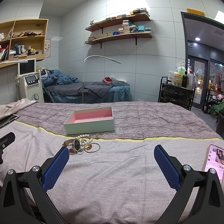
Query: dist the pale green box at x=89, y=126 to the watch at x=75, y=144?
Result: 0.106 metres
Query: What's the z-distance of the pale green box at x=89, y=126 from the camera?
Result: 0.389 metres
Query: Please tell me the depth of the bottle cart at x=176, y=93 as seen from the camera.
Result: 0.841 metres
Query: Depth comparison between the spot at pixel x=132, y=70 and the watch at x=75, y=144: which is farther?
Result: the spot at pixel x=132, y=70
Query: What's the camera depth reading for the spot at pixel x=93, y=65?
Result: 1.913 metres
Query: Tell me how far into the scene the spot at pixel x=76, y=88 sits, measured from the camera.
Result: 1.310 metres
